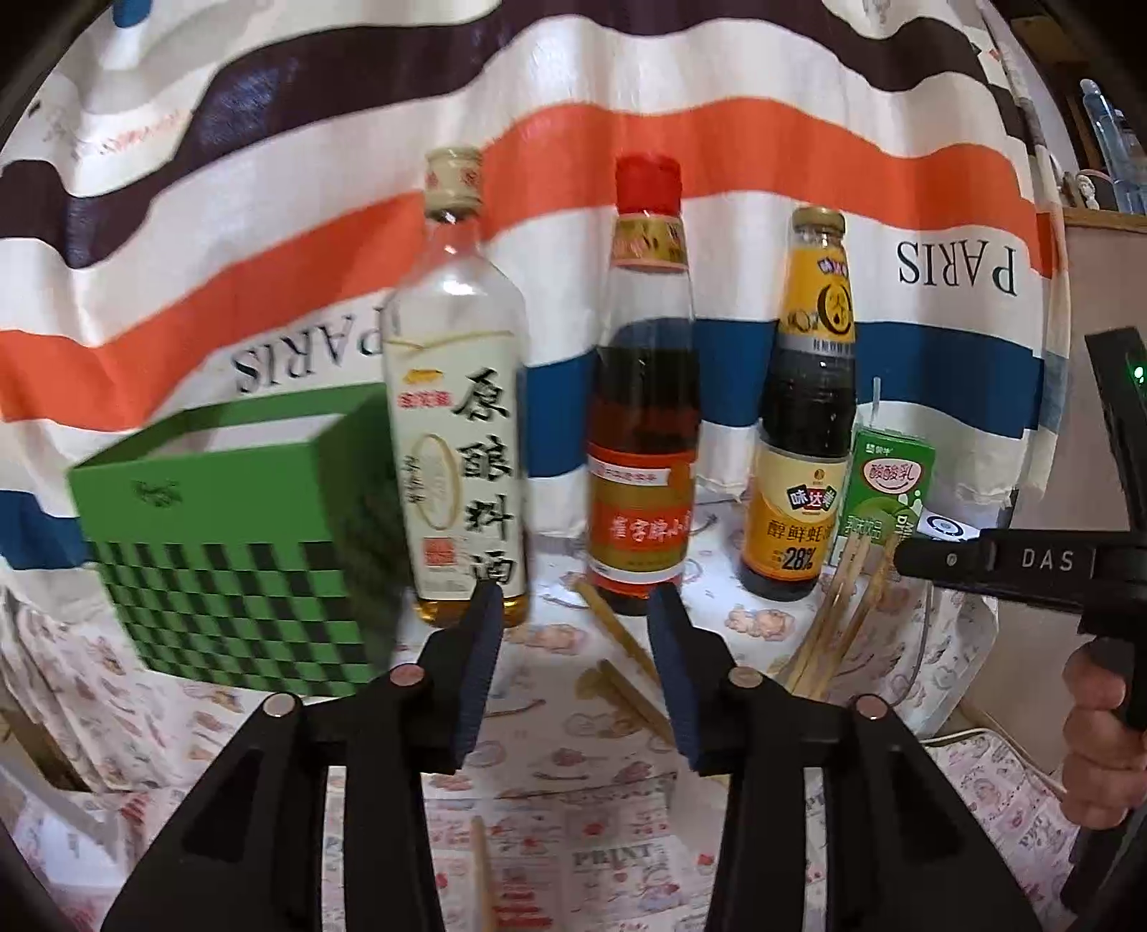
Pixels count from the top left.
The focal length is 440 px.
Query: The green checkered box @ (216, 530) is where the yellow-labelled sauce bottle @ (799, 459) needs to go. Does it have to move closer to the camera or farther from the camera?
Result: Closer.
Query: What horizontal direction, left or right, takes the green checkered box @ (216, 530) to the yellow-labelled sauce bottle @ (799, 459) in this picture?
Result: Right.
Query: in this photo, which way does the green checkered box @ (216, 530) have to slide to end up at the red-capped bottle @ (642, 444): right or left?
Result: Right.
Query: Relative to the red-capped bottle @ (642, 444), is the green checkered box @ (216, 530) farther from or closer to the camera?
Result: Closer.
